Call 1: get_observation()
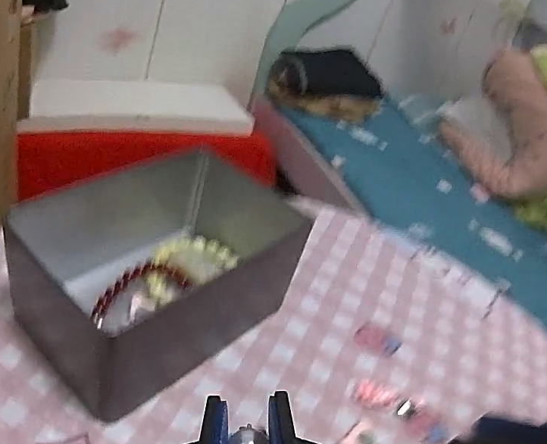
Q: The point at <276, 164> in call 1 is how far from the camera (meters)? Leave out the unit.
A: 1.49
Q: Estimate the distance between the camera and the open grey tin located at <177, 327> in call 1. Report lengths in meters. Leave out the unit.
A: 0.20
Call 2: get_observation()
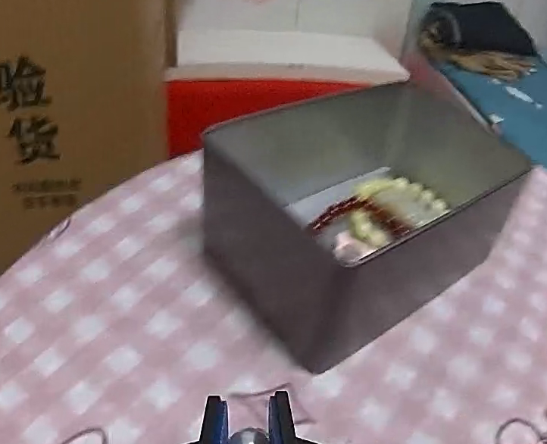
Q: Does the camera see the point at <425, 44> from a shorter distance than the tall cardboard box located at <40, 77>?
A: Nope
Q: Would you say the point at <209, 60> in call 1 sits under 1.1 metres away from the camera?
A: Nope
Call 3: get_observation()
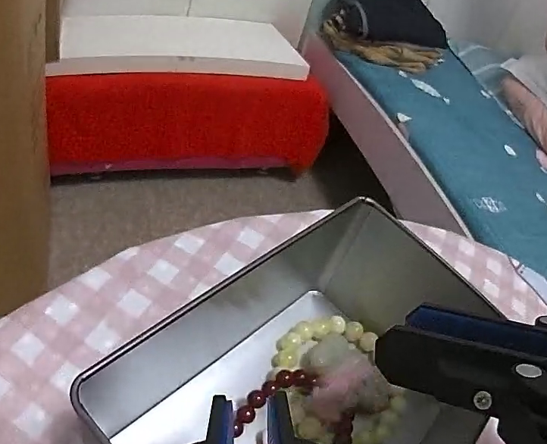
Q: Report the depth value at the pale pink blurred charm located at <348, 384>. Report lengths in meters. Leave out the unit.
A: 0.19
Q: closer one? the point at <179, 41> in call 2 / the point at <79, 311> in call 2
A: point at <79, 311> in call 2
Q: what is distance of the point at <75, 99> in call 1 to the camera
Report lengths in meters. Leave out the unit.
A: 1.23
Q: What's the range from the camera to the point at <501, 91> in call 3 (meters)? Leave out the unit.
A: 1.42
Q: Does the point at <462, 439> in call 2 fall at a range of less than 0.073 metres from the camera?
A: Nope
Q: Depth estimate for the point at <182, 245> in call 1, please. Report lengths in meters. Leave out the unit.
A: 0.31
